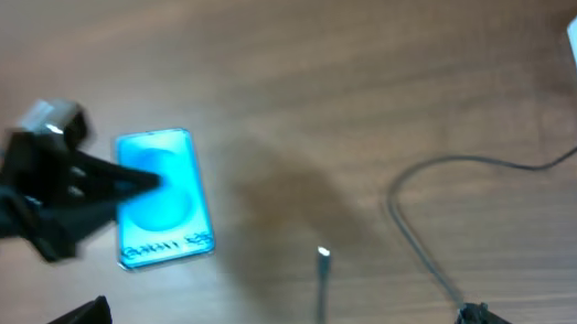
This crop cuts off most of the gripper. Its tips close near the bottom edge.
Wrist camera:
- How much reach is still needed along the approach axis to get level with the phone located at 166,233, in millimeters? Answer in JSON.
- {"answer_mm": 169}
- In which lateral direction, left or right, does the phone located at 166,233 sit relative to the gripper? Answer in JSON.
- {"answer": "left"}
